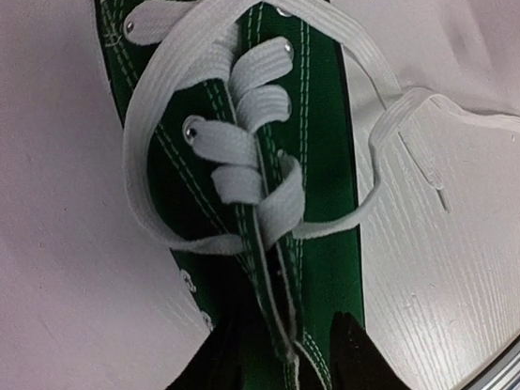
Input: camera to the green sneaker near (221, 43) distance pls
A rough figure will do.
Output: Depth: 79mm.
Input: Up or down in my own frame, to aim at the green sneaker near (221, 43)?
Output: Up from the camera's view.
Input: Q: lateral offset of the green sneaker near (221, 43) from the end effector's fingertips. A rough figure will do.
Output: From here, 19mm left.
